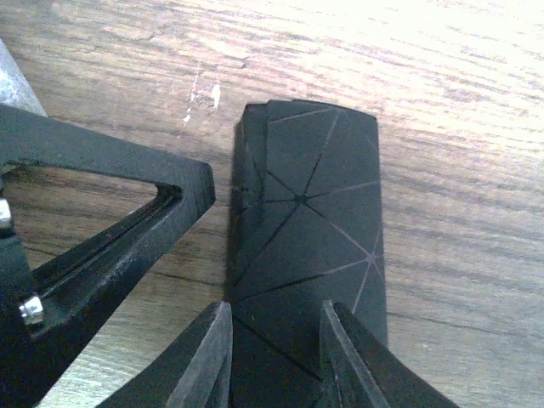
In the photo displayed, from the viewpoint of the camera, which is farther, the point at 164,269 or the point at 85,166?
the point at 164,269

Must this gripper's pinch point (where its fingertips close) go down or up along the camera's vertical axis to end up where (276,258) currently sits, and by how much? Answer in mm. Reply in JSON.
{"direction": "up", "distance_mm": 17}

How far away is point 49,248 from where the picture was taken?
0.419 feet

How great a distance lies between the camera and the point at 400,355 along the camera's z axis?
0.450 feet

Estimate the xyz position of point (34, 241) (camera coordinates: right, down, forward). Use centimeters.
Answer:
(-9.2, 1.5, 12.7)

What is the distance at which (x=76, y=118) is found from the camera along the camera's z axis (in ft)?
0.462

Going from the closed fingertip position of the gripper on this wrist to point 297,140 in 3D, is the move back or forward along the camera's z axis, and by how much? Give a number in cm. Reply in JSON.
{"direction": "forward", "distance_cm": 1.8}

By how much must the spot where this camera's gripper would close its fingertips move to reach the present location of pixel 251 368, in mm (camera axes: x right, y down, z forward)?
(-7, 14, 1)

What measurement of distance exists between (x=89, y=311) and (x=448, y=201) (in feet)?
0.500

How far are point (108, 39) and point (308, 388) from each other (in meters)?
0.165

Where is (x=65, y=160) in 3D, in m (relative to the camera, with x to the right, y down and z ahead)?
(-0.045, -0.010, 0.072)

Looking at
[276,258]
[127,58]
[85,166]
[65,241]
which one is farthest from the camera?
[127,58]

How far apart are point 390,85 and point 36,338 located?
0.172m

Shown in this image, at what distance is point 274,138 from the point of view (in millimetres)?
113

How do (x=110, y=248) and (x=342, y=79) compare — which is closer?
(x=110, y=248)

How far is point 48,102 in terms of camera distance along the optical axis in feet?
0.461

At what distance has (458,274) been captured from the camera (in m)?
0.149

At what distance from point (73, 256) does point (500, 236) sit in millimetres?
178

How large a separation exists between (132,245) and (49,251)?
0.195ft

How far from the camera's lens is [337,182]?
11.2 cm

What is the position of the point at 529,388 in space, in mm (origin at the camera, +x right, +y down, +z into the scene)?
(111, 79, 142)

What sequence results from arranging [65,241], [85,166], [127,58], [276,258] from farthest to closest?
[127,58] > [65,241] > [276,258] > [85,166]

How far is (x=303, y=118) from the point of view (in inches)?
4.52

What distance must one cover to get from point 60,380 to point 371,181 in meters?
0.132

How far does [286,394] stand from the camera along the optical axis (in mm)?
96

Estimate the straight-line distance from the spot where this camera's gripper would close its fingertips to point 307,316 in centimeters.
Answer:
1.1
